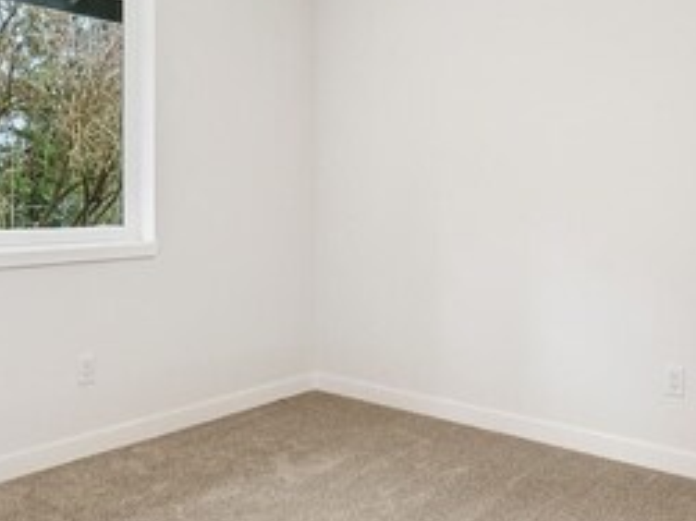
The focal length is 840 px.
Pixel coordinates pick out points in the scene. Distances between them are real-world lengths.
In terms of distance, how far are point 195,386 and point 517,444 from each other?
1.49 metres

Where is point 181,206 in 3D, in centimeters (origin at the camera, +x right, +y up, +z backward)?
(-78, 26, -392)

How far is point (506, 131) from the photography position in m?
3.82

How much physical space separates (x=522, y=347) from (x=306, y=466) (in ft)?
3.65

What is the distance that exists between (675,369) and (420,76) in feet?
5.88

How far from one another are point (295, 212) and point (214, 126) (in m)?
0.71

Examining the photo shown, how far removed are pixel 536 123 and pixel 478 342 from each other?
1048 mm

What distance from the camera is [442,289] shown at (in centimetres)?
411

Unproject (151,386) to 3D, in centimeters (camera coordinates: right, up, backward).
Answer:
(-88, -55, -380)

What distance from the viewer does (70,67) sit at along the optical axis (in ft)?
11.8

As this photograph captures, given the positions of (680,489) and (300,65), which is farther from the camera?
(300,65)

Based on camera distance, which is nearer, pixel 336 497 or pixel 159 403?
pixel 336 497

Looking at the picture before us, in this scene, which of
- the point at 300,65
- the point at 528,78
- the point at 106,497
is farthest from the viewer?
the point at 300,65

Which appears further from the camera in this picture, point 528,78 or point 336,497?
point 528,78

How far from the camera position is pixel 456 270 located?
4.04 metres

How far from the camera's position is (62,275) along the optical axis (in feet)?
11.3

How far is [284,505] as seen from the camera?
3.04 metres

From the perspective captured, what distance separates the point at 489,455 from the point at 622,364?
2.18 ft

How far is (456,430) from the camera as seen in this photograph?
392cm

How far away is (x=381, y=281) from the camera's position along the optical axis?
14.3 ft

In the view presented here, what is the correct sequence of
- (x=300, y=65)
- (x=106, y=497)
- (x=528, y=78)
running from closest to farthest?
(x=106, y=497), (x=528, y=78), (x=300, y=65)

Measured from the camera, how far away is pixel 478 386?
13.1 ft

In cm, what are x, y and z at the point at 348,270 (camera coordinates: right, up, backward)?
(0, -4, -450)
